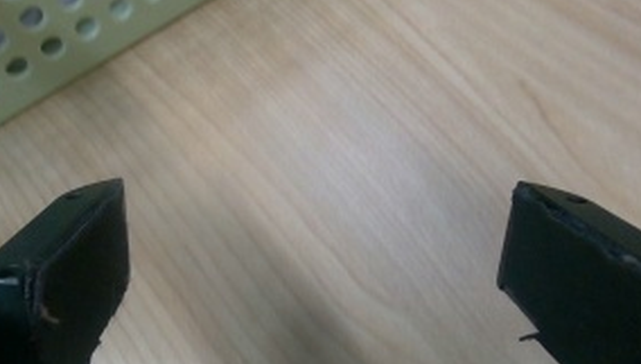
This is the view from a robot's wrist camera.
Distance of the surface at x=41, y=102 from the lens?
189 millimetres from the camera.
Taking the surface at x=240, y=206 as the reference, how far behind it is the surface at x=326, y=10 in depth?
Roughly 40 millimetres.
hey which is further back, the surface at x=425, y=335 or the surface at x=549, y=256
The surface at x=425, y=335 sits farther back.
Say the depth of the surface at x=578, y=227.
The surface at x=578, y=227 sits about 82 millimetres away.
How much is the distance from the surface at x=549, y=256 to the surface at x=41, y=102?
That's roughly 189 millimetres.
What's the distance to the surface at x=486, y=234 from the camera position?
That's 167 millimetres.
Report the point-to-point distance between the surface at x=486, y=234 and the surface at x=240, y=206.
Looks like 82 millimetres.
